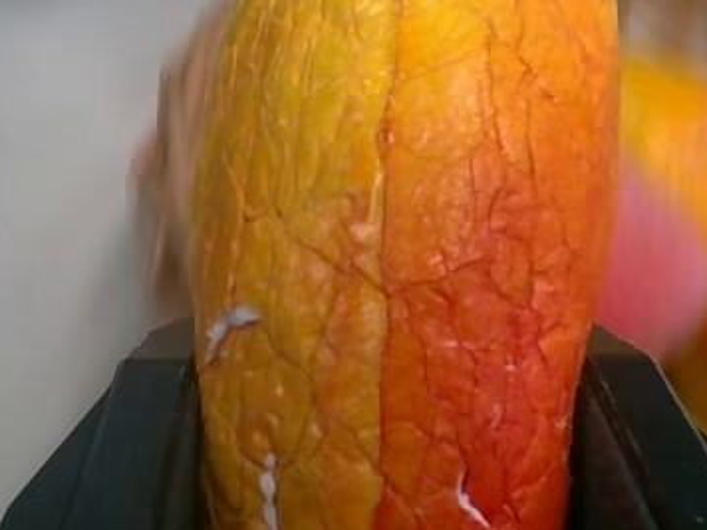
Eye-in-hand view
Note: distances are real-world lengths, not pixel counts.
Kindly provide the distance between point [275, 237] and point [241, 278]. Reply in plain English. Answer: Just about 5 millimetres.
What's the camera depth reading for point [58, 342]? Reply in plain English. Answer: Close to 222 millimetres.
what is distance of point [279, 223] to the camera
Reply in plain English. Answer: 68 millimetres or so.
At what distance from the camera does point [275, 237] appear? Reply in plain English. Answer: Somewhere near 67 millimetres.
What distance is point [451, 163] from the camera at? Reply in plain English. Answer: Maybe 66 millimetres.
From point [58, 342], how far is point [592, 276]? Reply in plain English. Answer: It's about 185 millimetres.
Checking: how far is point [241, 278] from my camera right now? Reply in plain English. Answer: I'd estimate 69 millimetres.
